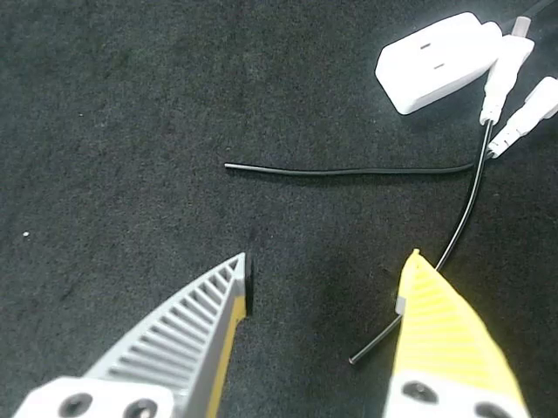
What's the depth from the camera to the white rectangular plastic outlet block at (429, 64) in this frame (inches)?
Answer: Its depth is about 7.2in.
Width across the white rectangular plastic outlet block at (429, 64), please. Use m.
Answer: Somewhere near 0.032m.
